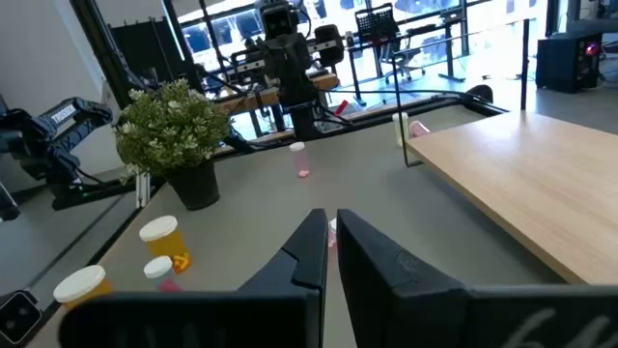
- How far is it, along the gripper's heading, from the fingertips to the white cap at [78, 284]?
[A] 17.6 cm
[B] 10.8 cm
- [A]
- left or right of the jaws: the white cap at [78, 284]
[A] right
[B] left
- [B]
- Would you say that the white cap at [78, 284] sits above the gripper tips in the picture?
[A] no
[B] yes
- [A]
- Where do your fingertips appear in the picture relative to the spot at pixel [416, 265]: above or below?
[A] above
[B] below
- [A]
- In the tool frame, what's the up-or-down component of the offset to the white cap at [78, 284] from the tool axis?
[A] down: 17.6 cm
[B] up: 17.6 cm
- [A]
